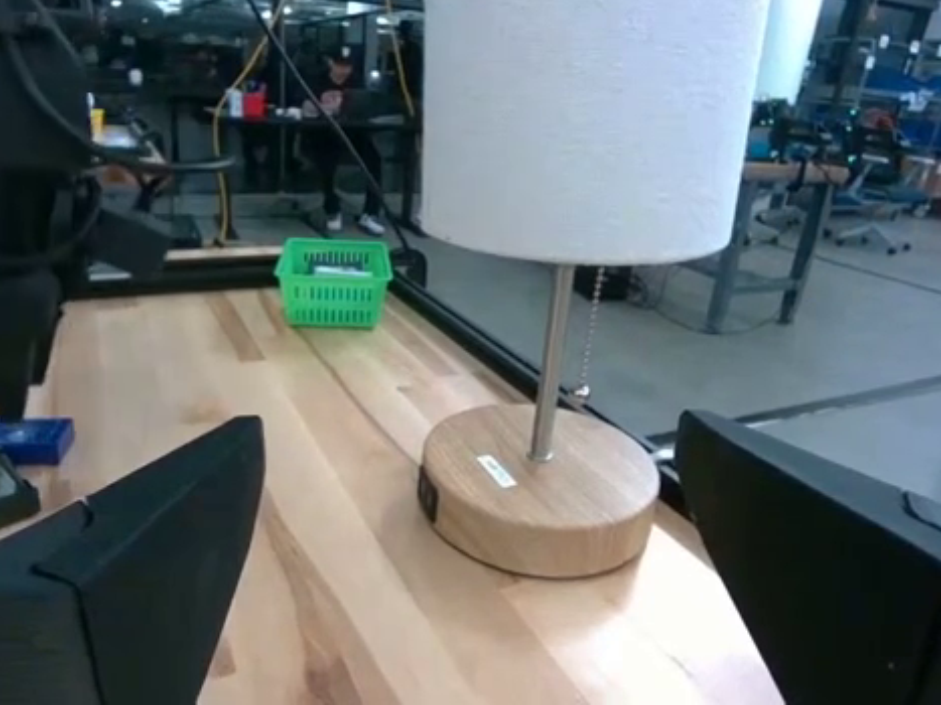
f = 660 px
Is the blue box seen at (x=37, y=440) right of the gripper or left of it?
[A] left [B] right
[A] left
from the fingertips, is the lamp seen at (x=593, y=77) under 6 in away
[A] No [B] Yes
[A] No
How much farther forward along the approach axis is the blue box than the fingertips?
[A] 2.1 in [B] 10.1 in [C] 4.6 in
[B] 10.1 in
